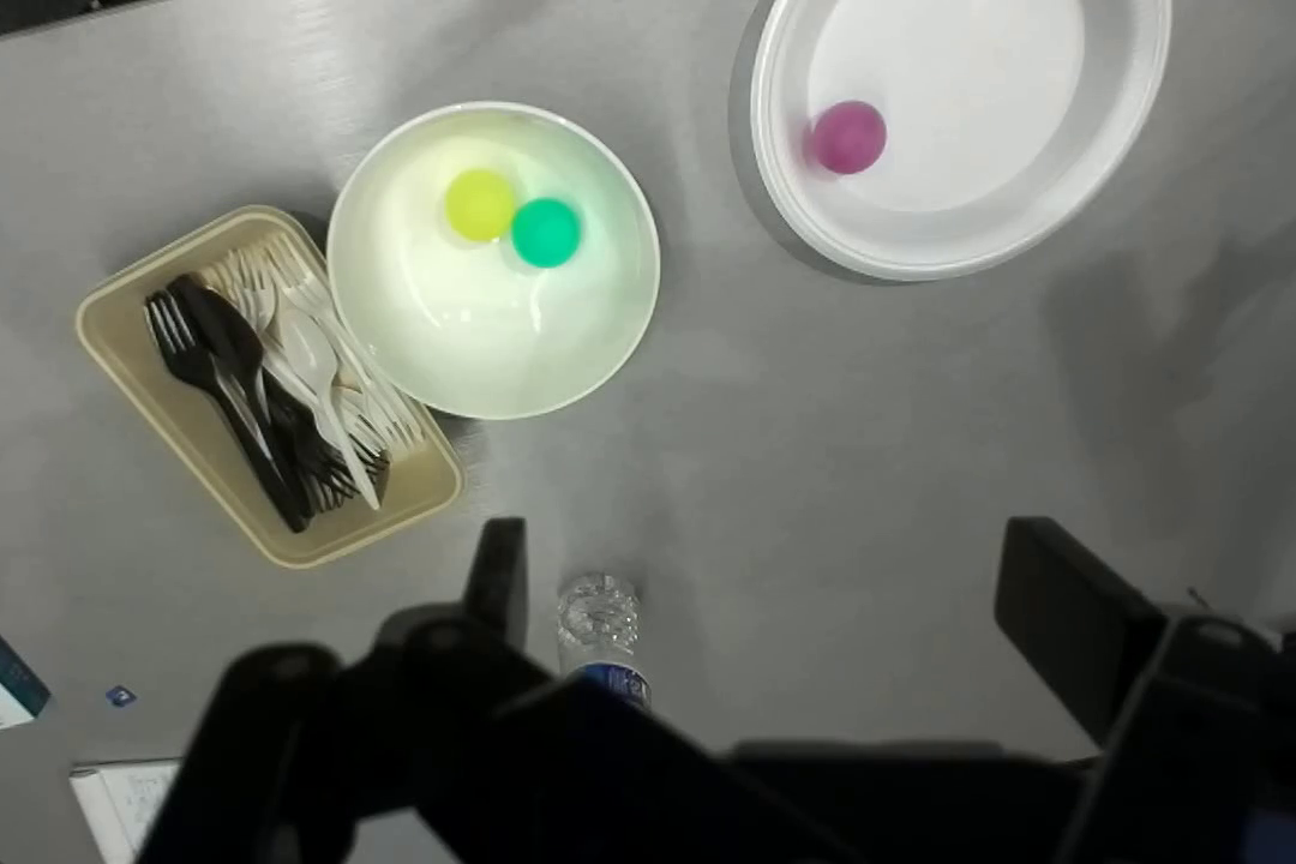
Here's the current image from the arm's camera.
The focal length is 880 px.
gripper aperture needed for the pink ball at x=850, y=127?
0.040 m
Report the depth value at the white bowl at x=492, y=334.
0.543 m
Is the breadth of the white bowl at x=492, y=334 smaller than 0.4 m?
yes
Give the depth of the pink ball at x=850, y=127 relative to the camera.
0.481 m
Judging by the image, how wide do you think the green ball at x=545, y=229 is?
0.038 m
How wide do my fingers need to spread to hold the yellow ball at x=481, y=199?
0.039 m
